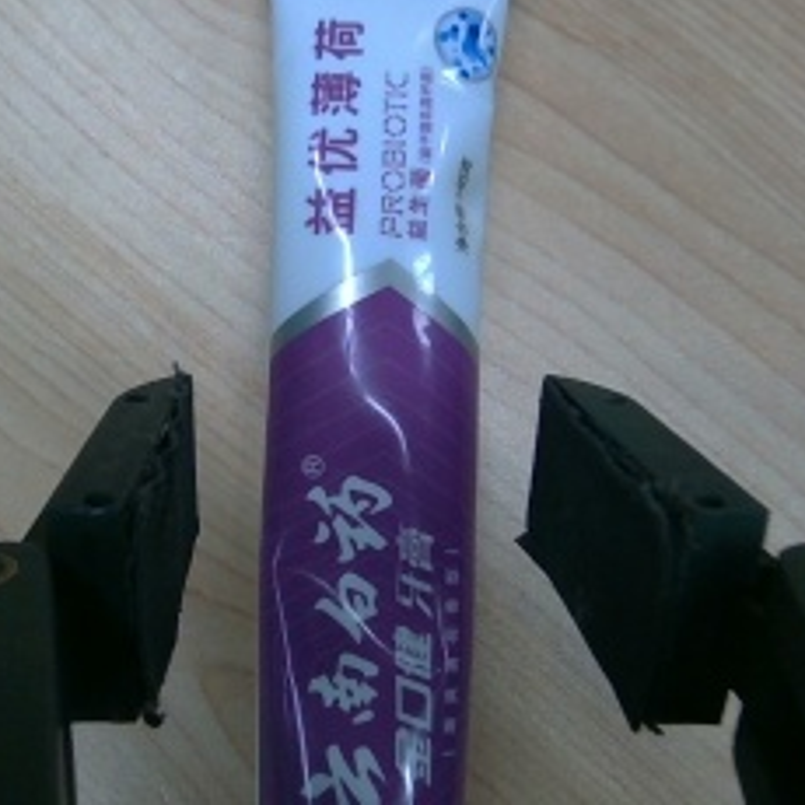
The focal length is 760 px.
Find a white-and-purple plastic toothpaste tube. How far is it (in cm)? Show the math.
Location: (390, 29)
Edge pixels: (271, 383), (477, 386)
Span in the image = sqrt((477 - 271)^2 + (386 - 383)^2) = 206 px
Physical span ≈ 3.3 cm
Depth = focal length * physical span / span in the image = 760 * 3.3 / 206 = 12.2 cm
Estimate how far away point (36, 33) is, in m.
0.142
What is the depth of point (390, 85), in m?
0.125
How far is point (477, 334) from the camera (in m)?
0.127
